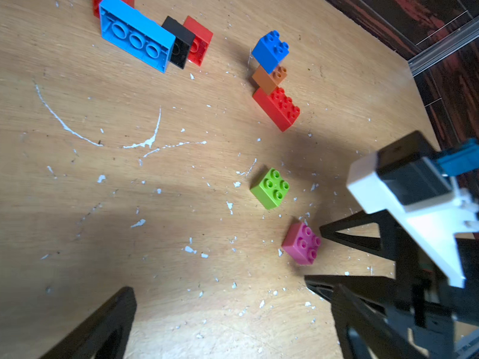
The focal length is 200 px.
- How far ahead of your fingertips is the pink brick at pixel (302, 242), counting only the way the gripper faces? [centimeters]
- approx. 10.7 cm
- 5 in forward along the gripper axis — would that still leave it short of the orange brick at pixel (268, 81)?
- yes
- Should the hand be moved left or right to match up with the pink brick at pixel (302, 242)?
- right
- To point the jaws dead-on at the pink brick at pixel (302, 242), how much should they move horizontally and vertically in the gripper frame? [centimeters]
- 8.1 cm to the right, 6.8 cm down
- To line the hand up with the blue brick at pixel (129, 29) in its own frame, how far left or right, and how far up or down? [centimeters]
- 9.6 cm to the left, 12.4 cm up
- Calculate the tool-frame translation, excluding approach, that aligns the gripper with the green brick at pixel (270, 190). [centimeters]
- 4.7 cm to the right, 2.1 cm down
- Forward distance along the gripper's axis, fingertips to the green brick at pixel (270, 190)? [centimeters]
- approx. 13.4 cm
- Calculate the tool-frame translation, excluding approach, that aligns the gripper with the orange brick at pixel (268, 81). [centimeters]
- 5.0 cm to the right, 7.9 cm up
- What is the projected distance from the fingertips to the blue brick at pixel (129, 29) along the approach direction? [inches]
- approx. 6.8 in
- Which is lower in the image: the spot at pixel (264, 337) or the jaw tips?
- the spot at pixel (264, 337)
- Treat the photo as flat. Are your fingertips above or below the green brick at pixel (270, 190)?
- below
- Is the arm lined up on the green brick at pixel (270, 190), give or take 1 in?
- no
